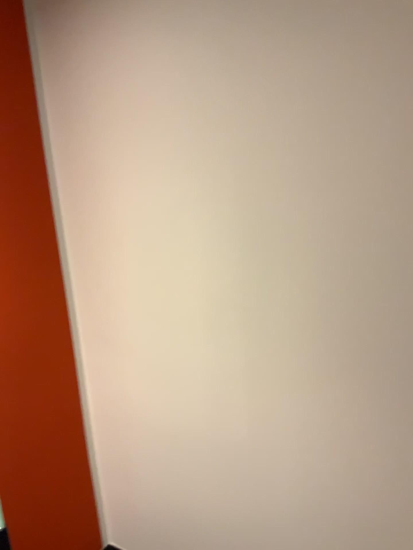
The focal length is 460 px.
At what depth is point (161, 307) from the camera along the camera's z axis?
1368 millimetres

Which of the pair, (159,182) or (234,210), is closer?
(234,210)

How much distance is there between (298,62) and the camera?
102 centimetres

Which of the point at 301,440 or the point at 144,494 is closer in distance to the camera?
the point at 301,440

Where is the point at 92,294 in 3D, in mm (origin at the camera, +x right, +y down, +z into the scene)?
(-376, 84, 1513)

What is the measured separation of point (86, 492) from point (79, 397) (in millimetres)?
360

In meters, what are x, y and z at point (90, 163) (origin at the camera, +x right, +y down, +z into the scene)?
(-0.36, -0.33, 1.41)

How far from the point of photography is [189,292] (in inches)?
51.3

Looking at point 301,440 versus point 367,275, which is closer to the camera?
point 367,275

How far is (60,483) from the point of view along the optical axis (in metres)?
1.57

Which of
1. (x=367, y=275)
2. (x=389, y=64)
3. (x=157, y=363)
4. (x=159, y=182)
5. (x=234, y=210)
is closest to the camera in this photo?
(x=389, y=64)

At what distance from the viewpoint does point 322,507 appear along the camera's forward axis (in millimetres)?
1205

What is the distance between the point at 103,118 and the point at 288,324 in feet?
2.64

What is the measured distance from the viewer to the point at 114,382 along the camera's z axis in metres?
1.54

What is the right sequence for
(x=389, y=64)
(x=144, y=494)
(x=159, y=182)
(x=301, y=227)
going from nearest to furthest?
(x=389, y=64) → (x=301, y=227) → (x=159, y=182) → (x=144, y=494)

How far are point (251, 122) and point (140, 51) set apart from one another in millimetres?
395

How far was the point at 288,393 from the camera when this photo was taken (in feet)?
3.92

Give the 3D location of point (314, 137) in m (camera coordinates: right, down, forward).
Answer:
(0.25, -0.30, 1.03)

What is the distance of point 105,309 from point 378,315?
857mm

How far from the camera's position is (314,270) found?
1095 millimetres

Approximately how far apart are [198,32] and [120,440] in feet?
4.26

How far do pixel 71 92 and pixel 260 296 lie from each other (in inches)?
33.6

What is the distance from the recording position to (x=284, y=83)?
1.05 meters
